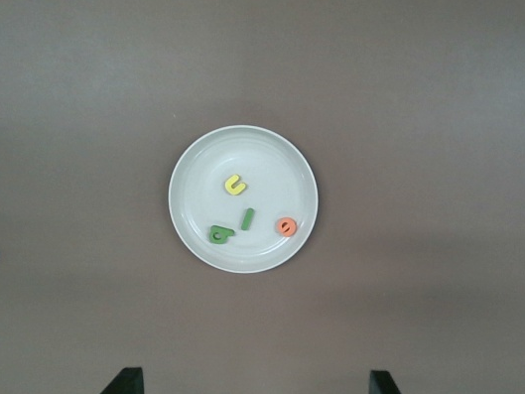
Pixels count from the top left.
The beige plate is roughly 19.9 centimetres across.
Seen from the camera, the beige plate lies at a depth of 52.8 centimetres.
